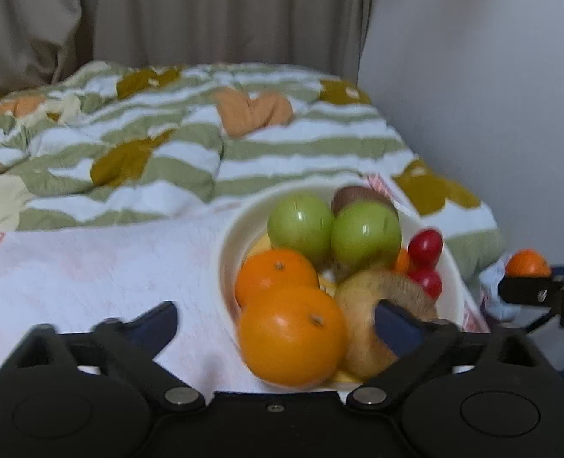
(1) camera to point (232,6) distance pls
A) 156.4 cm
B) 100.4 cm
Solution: B
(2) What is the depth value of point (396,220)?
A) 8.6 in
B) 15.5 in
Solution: A
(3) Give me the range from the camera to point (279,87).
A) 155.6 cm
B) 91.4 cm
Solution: B
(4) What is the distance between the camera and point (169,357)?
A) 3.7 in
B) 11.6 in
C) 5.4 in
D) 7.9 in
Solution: D
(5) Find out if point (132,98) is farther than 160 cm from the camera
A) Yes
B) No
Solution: B
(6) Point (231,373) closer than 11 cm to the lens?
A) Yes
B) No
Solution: B
